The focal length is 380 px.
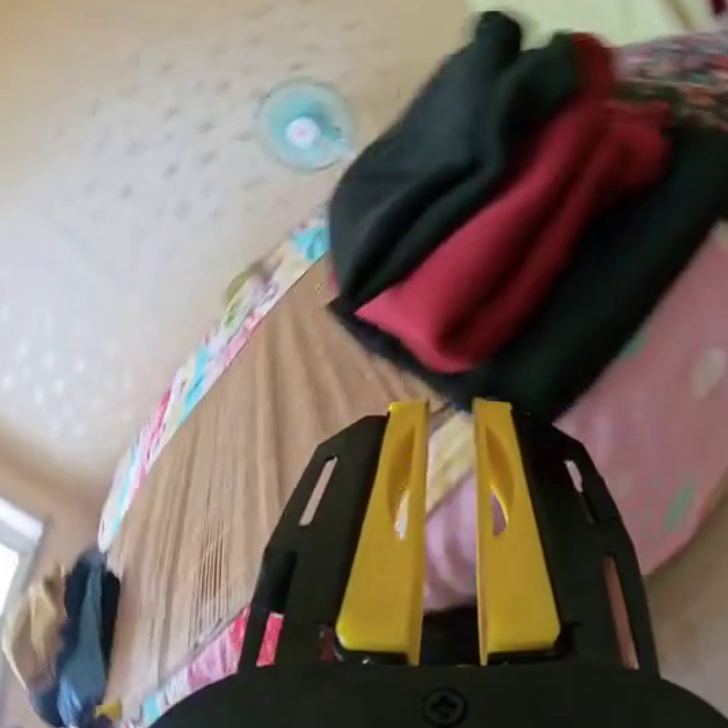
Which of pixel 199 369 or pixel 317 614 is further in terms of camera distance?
pixel 199 369

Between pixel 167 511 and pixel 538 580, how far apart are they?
3.046 ft

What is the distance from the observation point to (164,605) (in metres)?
0.537

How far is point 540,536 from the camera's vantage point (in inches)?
2.58

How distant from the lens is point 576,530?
6.5 cm

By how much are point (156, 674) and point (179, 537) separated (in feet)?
0.849

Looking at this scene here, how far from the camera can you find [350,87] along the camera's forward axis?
1.472 metres

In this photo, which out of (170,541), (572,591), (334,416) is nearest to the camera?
(572,591)

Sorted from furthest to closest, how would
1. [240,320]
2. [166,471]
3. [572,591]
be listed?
[240,320], [166,471], [572,591]

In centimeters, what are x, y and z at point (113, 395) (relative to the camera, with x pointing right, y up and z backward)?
(-135.7, -12.4, -184.1)

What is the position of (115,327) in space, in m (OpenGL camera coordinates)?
(-1.247, 0.211, -1.728)

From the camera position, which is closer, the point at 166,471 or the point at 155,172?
the point at 166,471

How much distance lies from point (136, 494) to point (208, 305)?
95.0cm

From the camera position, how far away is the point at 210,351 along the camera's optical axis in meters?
1.549

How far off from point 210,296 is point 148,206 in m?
0.522

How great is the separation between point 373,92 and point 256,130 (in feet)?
1.751

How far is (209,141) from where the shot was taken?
1504mm

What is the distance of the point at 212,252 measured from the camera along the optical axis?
5.661 feet

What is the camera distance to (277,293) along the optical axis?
1.218 meters

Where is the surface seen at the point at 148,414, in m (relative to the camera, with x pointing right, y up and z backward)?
(-1.195, -0.238, -1.940)

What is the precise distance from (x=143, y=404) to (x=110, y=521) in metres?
0.665

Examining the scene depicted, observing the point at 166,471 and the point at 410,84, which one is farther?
the point at 410,84

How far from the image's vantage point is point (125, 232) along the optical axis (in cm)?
156.9
